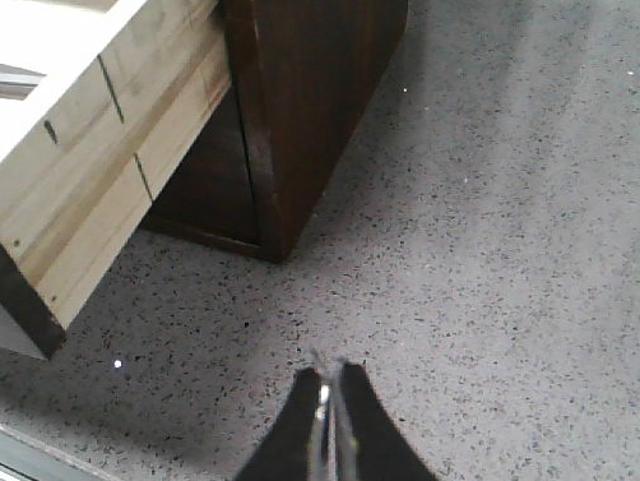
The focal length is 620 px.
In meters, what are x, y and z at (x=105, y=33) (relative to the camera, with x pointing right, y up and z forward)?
(-0.061, 0.059, 0.180)

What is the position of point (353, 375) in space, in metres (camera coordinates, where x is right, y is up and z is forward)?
(0.006, -0.024, 0.110)

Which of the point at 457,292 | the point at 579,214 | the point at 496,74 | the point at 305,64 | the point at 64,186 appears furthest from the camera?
the point at 496,74

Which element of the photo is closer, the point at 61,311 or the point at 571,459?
the point at 61,311

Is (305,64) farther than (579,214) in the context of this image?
No

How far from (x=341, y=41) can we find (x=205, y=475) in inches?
8.80

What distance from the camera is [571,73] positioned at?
44.5 cm

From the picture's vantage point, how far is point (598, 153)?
388mm

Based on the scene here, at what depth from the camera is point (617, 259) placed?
0.332 m

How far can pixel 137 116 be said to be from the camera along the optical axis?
20.0 centimetres

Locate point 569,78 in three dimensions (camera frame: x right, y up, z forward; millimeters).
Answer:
(176, 114, 440)

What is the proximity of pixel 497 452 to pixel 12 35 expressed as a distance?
0.282 meters

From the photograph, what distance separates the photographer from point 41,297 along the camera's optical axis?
0.174m

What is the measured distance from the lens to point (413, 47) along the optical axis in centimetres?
47.3

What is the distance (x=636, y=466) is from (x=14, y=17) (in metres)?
0.338

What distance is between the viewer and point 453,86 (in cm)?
44.0

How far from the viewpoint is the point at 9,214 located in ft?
0.516

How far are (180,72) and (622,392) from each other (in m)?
0.234

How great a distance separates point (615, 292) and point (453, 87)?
0.621 ft

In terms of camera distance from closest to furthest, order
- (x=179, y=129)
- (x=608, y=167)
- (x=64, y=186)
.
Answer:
1. (x=64, y=186)
2. (x=179, y=129)
3. (x=608, y=167)

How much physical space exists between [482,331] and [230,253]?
141 mm

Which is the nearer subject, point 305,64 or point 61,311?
point 61,311

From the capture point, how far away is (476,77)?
0.446 meters
